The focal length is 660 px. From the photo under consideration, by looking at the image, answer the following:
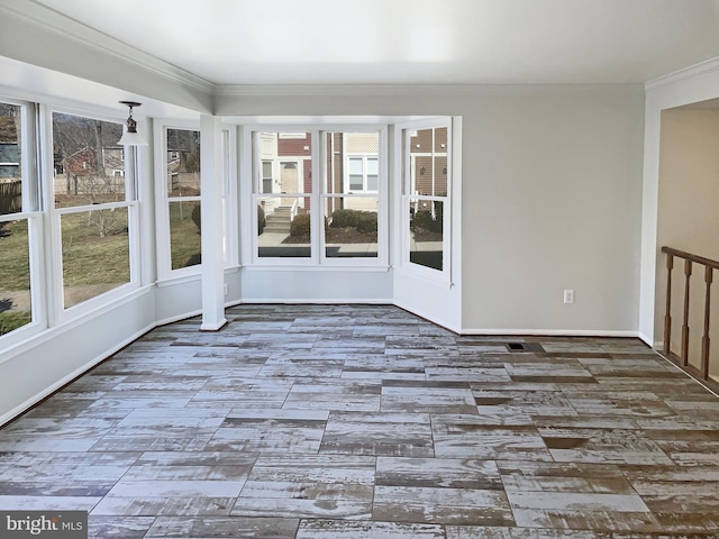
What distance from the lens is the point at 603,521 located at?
2.86 meters

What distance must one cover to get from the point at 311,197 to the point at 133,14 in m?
4.26

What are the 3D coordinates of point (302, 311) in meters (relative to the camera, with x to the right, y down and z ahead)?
(-0.61, 0.46, 7.15)

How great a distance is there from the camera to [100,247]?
219 inches

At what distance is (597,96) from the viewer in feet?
19.1

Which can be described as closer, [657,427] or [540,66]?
[657,427]

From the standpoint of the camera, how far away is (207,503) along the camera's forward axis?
9.89 feet

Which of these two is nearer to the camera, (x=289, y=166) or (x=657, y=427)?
(x=657, y=427)

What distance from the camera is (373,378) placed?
4.86m

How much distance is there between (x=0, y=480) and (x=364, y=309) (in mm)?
4465

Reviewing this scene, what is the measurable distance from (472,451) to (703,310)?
309cm

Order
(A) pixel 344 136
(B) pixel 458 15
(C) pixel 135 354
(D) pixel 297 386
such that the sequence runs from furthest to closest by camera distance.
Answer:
(A) pixel 344 136, (C) pixel 135 354, (D) pixel 297 386, (B) pixel 458 15

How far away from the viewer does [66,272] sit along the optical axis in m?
5.04

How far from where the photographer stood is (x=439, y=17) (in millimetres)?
3363

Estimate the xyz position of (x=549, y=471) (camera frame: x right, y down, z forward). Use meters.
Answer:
(0.96, 1.02, 3.34)

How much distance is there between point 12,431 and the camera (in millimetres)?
3857

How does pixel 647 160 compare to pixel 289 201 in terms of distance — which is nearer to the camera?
pixel 647 160

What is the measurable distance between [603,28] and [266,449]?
293cm

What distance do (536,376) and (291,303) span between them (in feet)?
11.1

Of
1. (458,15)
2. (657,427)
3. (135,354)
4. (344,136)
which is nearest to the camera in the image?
(458,15)

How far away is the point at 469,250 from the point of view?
6.05 metres

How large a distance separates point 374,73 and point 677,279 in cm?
306

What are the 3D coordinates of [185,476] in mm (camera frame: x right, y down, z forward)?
(-863, 1031, 3285)
